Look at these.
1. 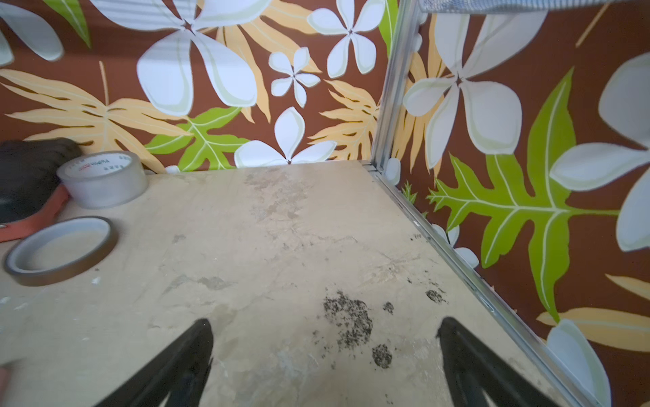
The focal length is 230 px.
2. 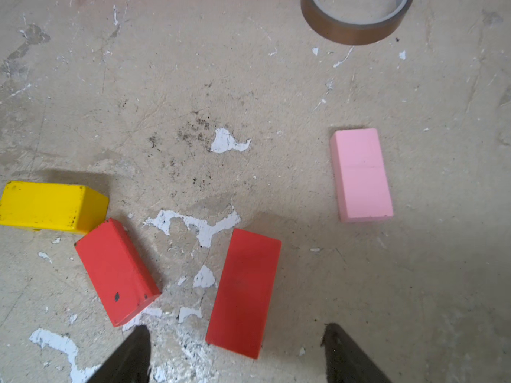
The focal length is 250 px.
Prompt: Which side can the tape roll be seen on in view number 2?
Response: Right

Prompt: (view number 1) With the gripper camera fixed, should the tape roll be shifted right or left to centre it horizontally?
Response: Right

